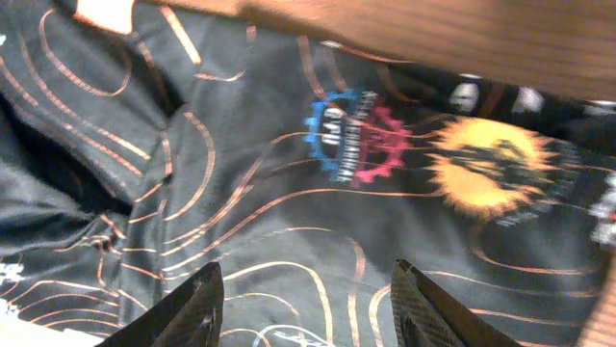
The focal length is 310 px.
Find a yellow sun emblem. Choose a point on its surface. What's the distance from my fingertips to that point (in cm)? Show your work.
Where the fingertips would meet: pixel (304, 287), depth ≈ 9.5 cm
Yellow sun emblem: pixel (491, 168), depth ≈ 10.8 cm
Ahead = object depth - fingertip depth = 10.8 - 9.5 = 1.3 cm
Right of the fingertips ≈ 6.5 cm
Down from the fingertips ≈ -3.6 cm
Distance = √(ahead² + right² + down²) = √(1.3² + 6.5² + (-3.6)²) = 7.5 cm
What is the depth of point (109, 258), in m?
0.17
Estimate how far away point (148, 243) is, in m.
0.15
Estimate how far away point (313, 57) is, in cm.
13.1
